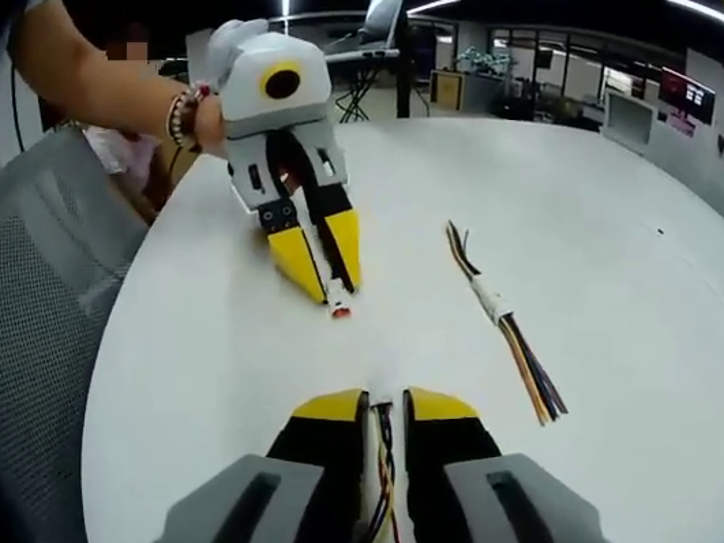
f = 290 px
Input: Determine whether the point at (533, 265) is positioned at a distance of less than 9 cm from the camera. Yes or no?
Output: no
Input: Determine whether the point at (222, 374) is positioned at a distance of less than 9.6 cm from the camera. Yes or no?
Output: no
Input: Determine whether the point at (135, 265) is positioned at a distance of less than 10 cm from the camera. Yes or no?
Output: no
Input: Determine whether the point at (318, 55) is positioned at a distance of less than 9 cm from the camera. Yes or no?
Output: no
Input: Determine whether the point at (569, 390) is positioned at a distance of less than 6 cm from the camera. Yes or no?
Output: no
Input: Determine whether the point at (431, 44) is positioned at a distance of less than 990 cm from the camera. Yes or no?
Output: yes
